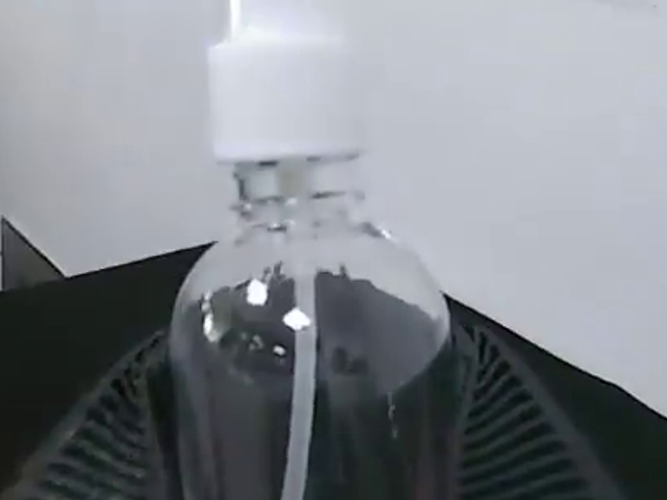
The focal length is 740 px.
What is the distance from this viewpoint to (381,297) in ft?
0.349

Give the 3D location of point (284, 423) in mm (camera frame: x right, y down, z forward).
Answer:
(-7, 24, 103)

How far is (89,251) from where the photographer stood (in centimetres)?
104.7

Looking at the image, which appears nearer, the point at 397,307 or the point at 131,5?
the point at 397,307

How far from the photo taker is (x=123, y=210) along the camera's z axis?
36.92 inches

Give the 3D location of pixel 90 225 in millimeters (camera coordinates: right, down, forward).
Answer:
(-330, -34, 1022)

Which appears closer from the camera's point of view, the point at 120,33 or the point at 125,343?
the point at 125,343

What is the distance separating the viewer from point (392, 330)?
106 millimetres

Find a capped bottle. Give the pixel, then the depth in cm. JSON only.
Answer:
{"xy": [304, 371], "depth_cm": 10.2}

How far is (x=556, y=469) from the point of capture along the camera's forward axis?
0.303 feet

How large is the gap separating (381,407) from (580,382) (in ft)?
1.193

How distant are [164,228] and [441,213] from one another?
424 mm

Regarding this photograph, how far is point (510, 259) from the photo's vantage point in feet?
1.667

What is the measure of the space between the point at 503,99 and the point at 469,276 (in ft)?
0.427

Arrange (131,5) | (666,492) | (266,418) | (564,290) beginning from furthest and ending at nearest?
(131,5) → (564,290) → (666,492) → (266,418)

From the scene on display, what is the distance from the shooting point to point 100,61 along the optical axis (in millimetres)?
873

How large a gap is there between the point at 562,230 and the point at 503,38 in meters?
0.130

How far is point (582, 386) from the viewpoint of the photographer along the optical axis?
43.3 cm
